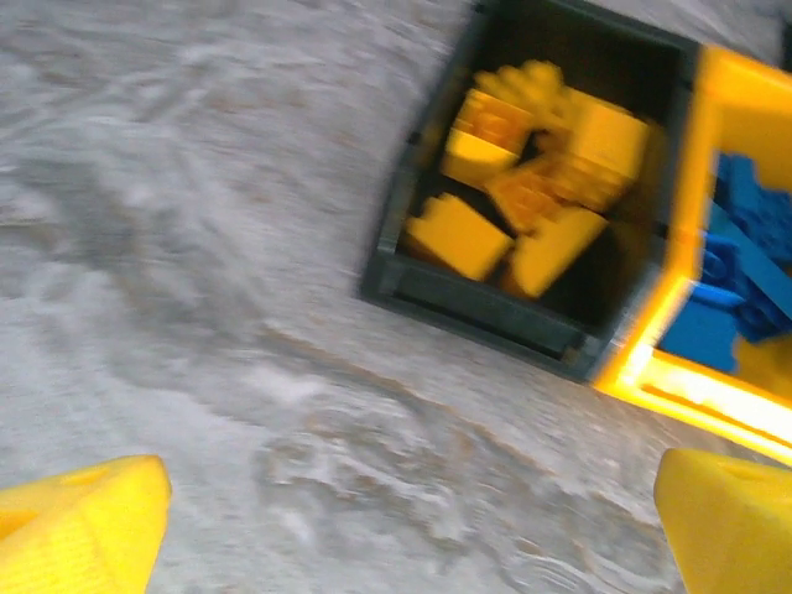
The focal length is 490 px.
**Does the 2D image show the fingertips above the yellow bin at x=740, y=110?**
No.

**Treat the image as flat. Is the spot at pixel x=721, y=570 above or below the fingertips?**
The spot at pixel x=721, y=570 appears below the fingertips in the image.

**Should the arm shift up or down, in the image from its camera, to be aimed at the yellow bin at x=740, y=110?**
Shift up, then it points at the yellow bin at x=740, y=110.

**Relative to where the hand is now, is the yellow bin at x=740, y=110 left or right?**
My answer: right.

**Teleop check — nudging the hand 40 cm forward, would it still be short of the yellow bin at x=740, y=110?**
No.

